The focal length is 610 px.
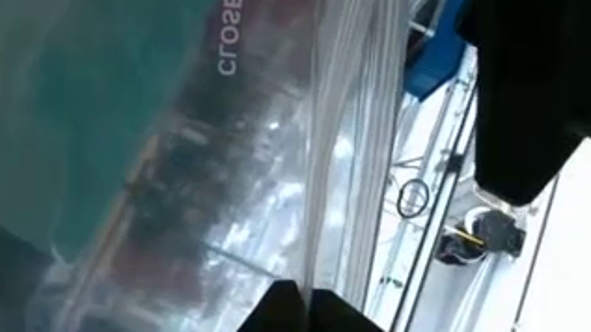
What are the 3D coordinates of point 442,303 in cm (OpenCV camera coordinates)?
(91.6, 86.4, 382.5)

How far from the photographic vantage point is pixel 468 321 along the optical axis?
12.224 ft

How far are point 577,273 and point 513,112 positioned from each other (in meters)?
3.61

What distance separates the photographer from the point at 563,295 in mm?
3374

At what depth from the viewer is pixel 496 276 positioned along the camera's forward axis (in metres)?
3.73

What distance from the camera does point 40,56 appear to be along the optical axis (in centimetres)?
34.0

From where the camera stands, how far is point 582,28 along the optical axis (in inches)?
3.82

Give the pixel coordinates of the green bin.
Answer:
(51, 90)

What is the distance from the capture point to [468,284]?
12.427 ft

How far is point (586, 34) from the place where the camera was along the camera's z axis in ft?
0.32

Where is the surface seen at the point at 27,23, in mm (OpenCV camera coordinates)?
(-151, -80, 333)

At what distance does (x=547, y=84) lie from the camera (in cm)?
13.5
